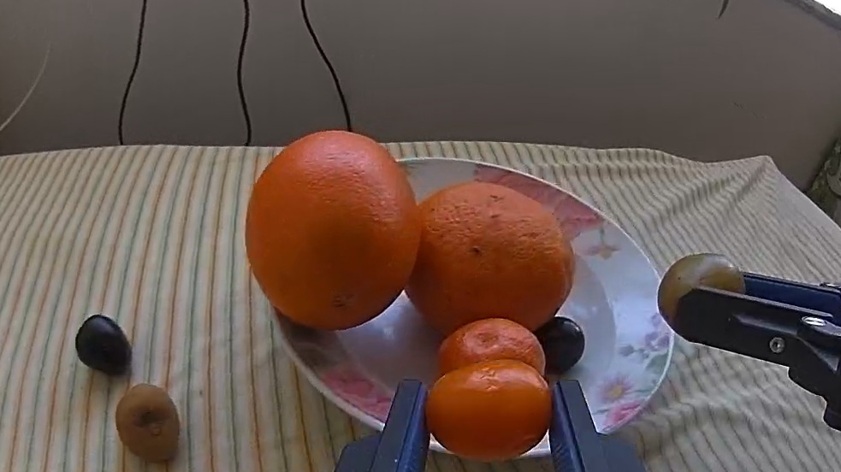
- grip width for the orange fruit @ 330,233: 0.06 meters
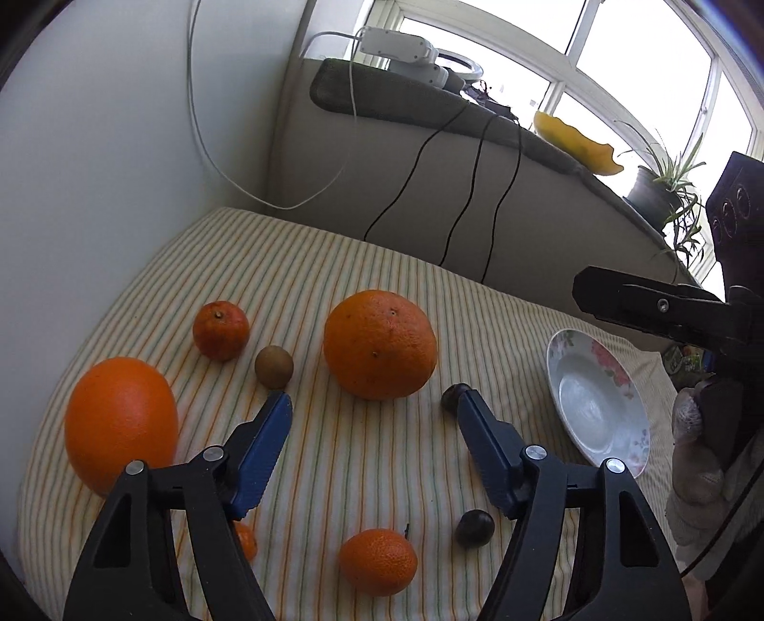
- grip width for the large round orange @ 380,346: 0.07 meters
